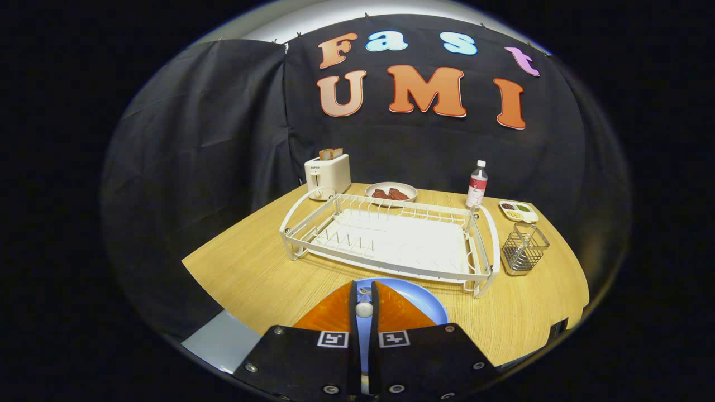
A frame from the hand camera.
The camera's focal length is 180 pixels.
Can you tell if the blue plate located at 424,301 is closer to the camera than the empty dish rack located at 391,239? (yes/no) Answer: yes
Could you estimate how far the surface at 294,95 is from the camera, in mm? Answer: 768 millimeters
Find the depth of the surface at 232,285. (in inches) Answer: 10.4 inches
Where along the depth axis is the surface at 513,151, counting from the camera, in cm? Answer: 57.4 centimeters
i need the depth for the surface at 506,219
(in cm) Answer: 47.8 centimeters
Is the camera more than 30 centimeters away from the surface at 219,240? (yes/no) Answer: yes
